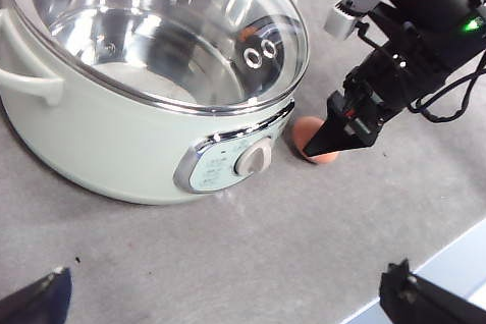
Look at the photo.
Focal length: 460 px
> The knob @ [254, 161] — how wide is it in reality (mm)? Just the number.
33
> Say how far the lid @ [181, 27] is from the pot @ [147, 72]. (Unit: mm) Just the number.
60
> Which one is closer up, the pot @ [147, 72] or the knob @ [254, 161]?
knob
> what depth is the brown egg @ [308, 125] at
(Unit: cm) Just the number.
51
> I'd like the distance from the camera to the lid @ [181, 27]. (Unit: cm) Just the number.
46
